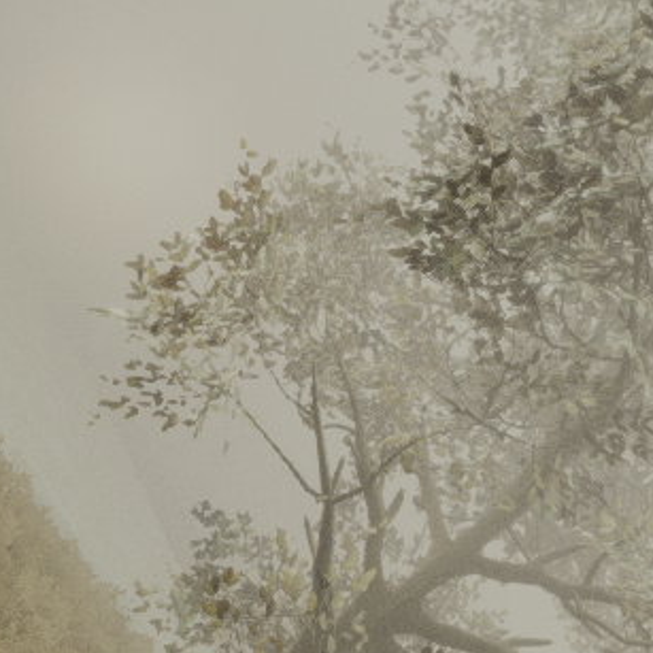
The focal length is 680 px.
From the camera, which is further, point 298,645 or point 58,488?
point 58,488

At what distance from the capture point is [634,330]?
21.2ft

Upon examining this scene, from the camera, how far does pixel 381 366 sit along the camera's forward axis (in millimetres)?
11317

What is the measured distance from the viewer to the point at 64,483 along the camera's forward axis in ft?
72.7

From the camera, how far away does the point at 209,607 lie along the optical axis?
6001 mm

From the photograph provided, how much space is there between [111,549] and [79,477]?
14.4ft

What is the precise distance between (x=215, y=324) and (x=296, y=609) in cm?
652

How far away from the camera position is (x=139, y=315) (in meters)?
5.62

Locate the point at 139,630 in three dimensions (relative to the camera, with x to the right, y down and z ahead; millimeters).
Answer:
(-4930, 8049, 18628)

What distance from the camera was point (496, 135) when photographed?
4465mm

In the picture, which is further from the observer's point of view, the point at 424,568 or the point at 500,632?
the point at 500,632

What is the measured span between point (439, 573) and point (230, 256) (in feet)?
16.4

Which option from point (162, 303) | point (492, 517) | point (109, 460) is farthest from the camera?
point (109, 460)

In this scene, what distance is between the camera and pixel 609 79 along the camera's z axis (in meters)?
4.41

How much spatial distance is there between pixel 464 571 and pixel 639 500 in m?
5.19

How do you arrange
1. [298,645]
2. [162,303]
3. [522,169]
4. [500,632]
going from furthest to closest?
1. [500,632]
2. [298,645]
3. [162,303]
4. [522,169]

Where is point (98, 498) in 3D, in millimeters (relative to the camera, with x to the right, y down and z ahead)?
(-8930, 6753, 27557)

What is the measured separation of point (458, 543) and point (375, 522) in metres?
1.18

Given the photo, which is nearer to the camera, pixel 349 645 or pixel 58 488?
pixel 349 645

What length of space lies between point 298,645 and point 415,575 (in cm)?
163

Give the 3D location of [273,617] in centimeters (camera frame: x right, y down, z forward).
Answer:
(-90, 507, 1216)
